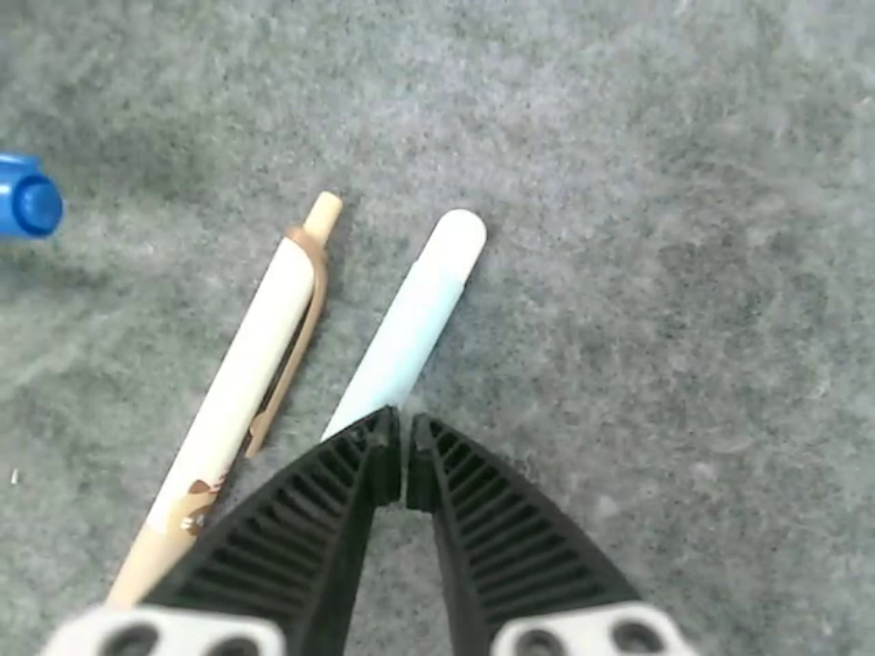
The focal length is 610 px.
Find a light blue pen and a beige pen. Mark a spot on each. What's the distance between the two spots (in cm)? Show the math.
Light blue pen: at (412, 321), depth ≈ 12.9 cm
Beige pen: at (253, 376), depth ≈ 12.8 cm
Offset across the image ≈ 3.5 cm
Depth offset = 12.9 - 12.8 = 0.1 cm
Total distance = √(offset across the image² + depth offset²) = √(3.5² + 0.1²) = 3.5 cm
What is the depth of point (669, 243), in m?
0.140
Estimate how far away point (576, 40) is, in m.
0.146
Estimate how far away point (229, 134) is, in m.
0.143
